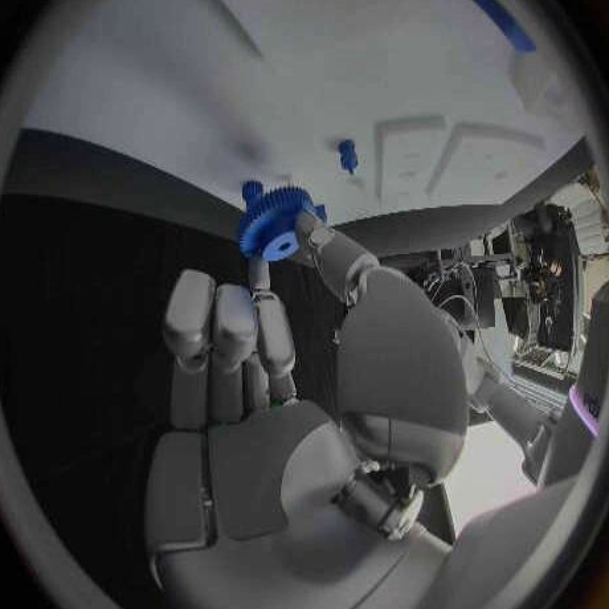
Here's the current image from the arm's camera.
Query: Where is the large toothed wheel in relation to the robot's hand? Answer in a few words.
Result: Held between its thumb and a finger
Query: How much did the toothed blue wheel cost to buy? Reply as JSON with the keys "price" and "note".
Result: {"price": null, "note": "The photo can't show what it cost."}
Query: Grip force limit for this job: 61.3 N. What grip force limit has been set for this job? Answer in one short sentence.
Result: The grip force limit is 61.3 N.
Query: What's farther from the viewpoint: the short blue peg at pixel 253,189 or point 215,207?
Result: Point 215,207
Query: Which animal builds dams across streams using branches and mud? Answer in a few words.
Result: The beaver
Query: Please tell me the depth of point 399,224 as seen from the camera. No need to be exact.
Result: Approx. 32cm
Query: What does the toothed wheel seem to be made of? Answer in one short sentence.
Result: It seems to be made of plastic.
